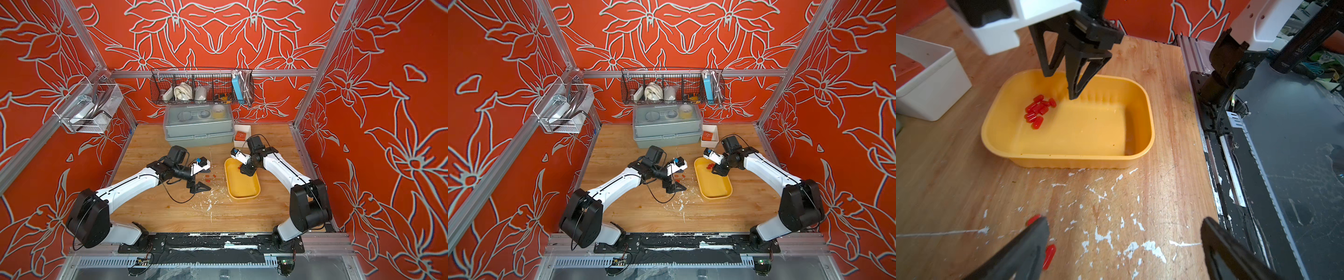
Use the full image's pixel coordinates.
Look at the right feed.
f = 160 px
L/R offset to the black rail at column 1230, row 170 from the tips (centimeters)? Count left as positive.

-21.7

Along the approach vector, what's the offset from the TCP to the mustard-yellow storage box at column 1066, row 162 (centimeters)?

12.7

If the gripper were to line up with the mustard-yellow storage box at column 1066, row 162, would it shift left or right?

left

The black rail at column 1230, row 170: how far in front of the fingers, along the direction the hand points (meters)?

0.190

